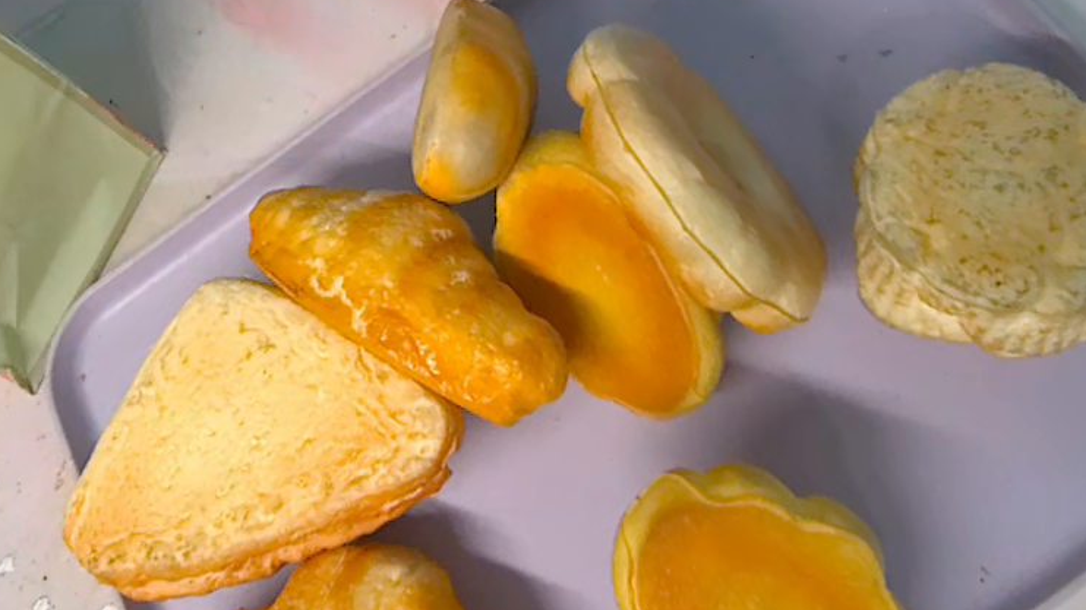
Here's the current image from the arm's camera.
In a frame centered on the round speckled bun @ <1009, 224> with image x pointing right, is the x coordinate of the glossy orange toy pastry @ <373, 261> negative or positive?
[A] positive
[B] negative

[B] negative

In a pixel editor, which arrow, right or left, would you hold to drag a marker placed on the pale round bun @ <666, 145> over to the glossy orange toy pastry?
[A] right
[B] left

[B] left

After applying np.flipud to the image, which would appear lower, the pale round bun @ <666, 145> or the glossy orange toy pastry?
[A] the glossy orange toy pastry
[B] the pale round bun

[B] the pale round bun

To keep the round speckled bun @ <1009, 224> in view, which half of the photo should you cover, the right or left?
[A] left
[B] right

[A] left

